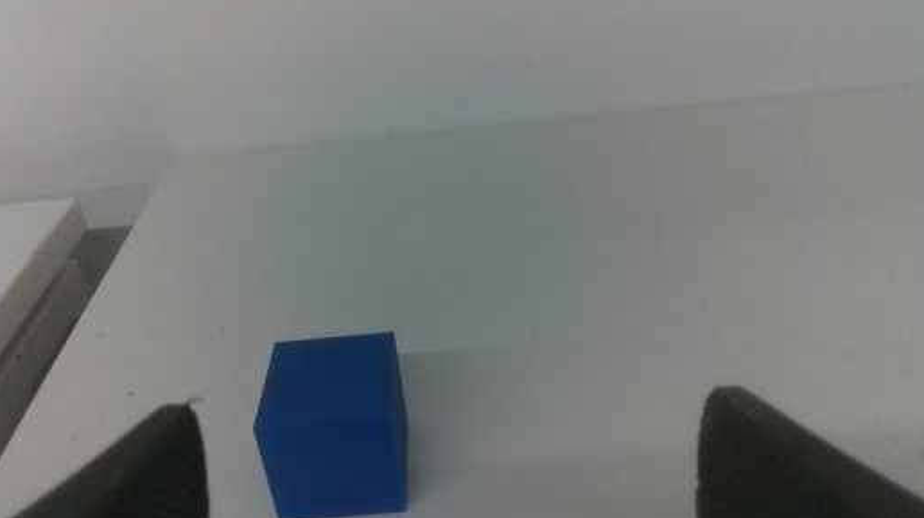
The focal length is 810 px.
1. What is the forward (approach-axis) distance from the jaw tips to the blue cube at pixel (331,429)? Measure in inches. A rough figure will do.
6 inches
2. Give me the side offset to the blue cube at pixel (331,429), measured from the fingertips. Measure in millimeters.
Left 37 millimeters
